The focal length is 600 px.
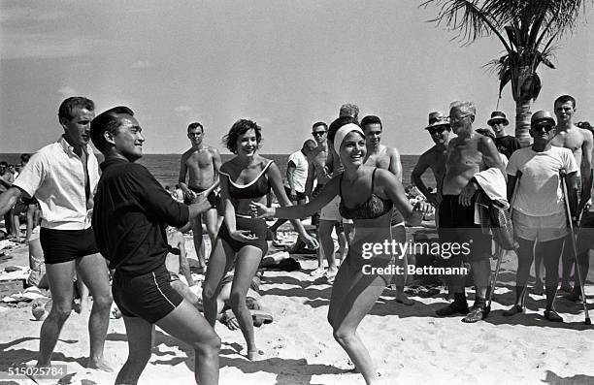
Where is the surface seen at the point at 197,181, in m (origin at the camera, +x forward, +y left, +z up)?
(8.66, 1.43, 0.15)

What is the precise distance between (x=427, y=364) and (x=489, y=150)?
7.20ft

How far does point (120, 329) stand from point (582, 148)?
16.6 ft

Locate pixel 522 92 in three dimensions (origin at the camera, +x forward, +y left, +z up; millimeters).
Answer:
(10734, -4009, 1776)

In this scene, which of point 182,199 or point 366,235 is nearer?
point 366,235

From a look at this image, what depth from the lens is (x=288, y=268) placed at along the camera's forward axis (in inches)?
324

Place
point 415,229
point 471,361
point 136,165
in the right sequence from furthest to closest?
1. point 415,229
2. point 471,361
3. point 136,165

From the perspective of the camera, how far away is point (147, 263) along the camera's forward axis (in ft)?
9.94

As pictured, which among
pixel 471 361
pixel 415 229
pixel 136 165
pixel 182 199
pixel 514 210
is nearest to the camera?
pixel 136 165

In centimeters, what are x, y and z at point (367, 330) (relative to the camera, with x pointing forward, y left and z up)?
(548, -64, -125)

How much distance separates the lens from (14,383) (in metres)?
4.05

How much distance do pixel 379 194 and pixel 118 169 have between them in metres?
1.64

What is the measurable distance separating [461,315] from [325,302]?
4.78 ft

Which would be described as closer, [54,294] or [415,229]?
[54,294]

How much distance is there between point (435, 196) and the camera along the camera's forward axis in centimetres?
706

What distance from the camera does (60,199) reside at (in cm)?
411

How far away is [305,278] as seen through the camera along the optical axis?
7.75 metres

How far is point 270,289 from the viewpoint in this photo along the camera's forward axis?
719 centimetres

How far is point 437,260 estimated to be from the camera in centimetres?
712

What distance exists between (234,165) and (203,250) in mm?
3537

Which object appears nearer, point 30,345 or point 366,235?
point 366,235

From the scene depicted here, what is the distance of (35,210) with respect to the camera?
1221 centimetres

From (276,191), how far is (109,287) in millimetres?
1445
